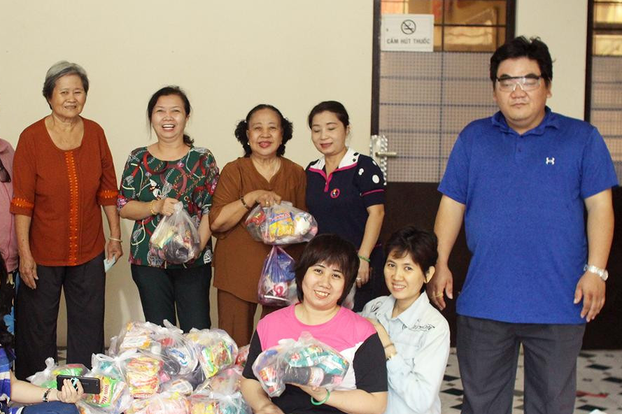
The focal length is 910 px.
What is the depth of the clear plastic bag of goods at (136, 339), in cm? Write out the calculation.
Opposite edges: (109, 354), (158, 326)
Actual span ≈ 21.7 cm
Apparent span = sqrt((158 - 109)^2 + (354 - 326)^2) = 56 px
Depth = focal length * actual span / apparent span = 910 * 21.7 / 56 = 352.6 cm
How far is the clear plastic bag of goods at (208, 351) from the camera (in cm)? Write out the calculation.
Opposite edges: (191, 330), (212, 377)
Actual span ≈ 19.5 cm
Apparent span = sqrt((212 - 191)^2 + (377 - 330)^2) = 51 px
Depth = focal length * actual span / apparent span = 910 * 19.5 / 51 = 347.9 cm
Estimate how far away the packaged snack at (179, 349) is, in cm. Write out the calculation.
Opposite edges: (164, 322), (189, 376)
Actual span ≈ 22.2 cm
Apparent span = sqrt((189 - 164)^2 + (376 - 322)^2) = 60 px
Depth = focal length * actual span / apparent span = 910 * 22.2 / 60 = 336.7 cm
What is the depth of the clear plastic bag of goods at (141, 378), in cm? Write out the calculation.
Opposite edges: (141, 352), (141, 398)
Actual span ≈ 16.5 cm
Apparent span = 398 - 352 = 46 px
Depth = focal length * actual span / apparent span = 910 * 16.5 / 46 = 326.4 cm
